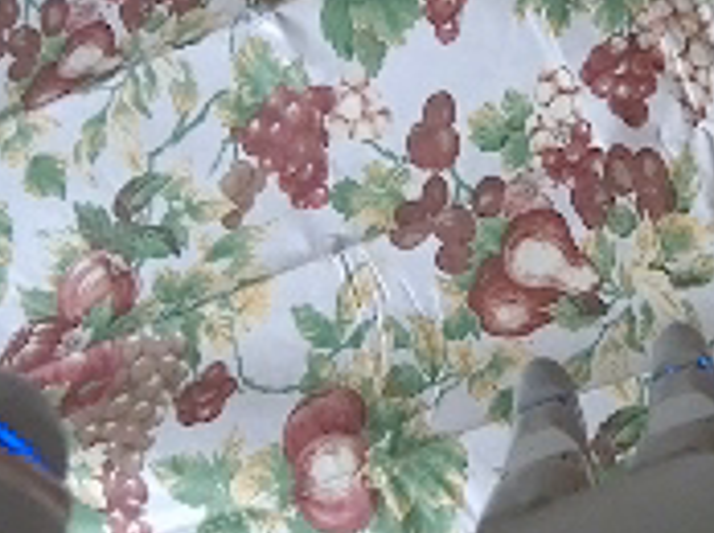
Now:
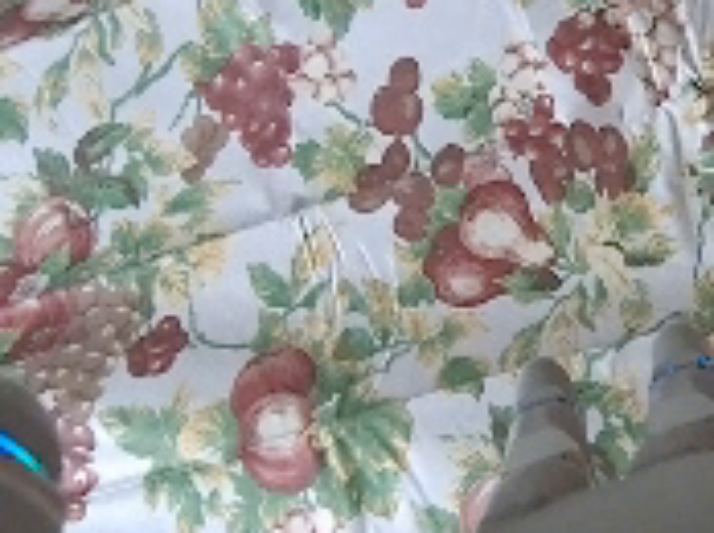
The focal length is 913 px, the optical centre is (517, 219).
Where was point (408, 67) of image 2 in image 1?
[442, 101]
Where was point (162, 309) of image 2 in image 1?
[208, 356]
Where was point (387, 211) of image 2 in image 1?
[429, 245]
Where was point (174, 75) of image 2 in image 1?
[210, 122]
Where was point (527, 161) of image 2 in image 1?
[567, 189]
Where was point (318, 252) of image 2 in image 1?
[361, 290]
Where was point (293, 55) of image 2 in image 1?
[328, 96]
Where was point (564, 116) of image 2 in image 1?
[602, 141]
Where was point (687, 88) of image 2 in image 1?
out of view
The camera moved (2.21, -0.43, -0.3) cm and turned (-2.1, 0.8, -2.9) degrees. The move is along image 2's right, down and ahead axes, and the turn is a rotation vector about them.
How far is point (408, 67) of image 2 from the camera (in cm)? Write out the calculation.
In image 1: (442, 101)
Lens distortion: small, but non-square pixels can throw off triangulation
Depth by eye ~ 69.1 cm
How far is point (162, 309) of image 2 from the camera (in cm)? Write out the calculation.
In image 1: (208, 356)
Lens distortion: small, but non-square pixels can throw off triangulation
Depth by eye ~ 66.2 cm
